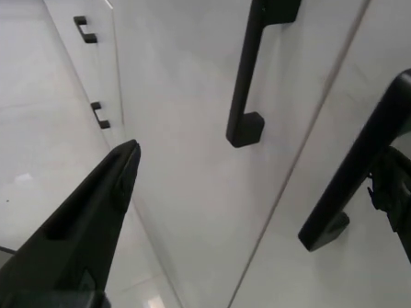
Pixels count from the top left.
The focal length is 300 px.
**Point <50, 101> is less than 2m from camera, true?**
Yes.

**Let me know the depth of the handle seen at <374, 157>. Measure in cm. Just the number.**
10.1

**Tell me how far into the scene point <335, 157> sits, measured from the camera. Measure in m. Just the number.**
0.144

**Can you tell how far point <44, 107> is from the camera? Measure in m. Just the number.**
1.092

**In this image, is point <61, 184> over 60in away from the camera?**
No.

